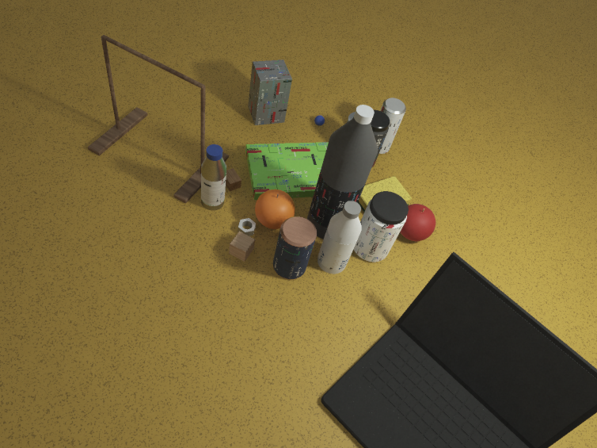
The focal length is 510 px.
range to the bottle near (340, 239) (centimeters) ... 91.8
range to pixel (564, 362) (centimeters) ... 78.3
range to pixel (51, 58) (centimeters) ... 125.2
